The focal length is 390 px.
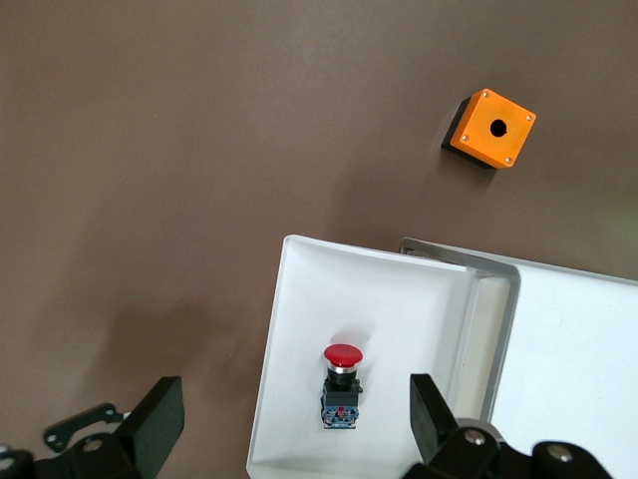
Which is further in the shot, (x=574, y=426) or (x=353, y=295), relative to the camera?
(x=353, y=295)

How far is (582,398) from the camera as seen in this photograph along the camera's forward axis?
278mm

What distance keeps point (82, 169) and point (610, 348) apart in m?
0.597

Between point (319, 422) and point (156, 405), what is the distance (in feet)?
1.057

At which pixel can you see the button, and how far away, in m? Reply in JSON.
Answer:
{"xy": [342, 383], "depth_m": 0.378}

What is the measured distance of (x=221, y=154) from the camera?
20.31 inches

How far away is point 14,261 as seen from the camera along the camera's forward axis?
513 mm

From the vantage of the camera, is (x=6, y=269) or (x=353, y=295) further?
(x=6, y=269)

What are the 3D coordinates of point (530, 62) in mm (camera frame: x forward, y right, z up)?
(531, 291, 248)

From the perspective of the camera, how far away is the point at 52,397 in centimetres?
54.0

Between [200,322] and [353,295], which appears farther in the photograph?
[200,322]

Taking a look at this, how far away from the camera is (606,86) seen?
54.3 cm

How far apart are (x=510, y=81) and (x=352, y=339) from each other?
41.9 cm

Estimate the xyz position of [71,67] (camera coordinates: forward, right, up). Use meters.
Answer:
(0.487, -0.319, 0.221)

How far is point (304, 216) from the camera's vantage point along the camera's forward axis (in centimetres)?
53.5

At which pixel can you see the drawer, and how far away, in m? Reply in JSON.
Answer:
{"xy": [400, 300], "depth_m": 0.403}

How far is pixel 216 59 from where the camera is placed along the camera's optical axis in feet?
1.639

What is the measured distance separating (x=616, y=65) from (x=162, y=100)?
628 millimetres

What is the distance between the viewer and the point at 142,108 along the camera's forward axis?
500mm
